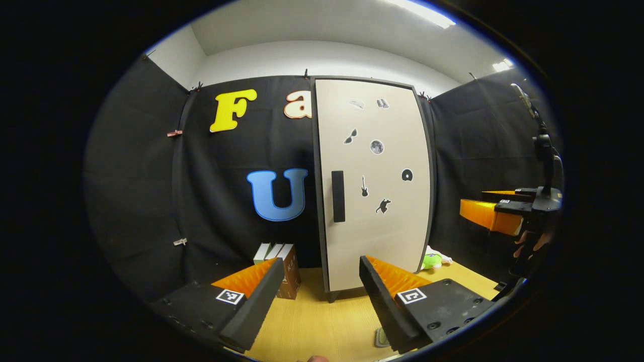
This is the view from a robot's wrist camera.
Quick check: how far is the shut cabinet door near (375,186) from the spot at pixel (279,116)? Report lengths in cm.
Roughly 71.6 centimeters.
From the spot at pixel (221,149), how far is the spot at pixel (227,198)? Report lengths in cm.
Roughly 31.4 centimeters.
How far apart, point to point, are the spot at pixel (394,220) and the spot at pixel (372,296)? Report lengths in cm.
Roughly 40.5 centimeters.
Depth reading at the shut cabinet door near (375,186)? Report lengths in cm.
Roughly 43.9 centimeters.
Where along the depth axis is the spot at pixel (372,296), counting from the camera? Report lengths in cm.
Roughly 9.1 centimeters.
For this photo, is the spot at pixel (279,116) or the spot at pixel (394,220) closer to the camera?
The spot at pixel (394,220).
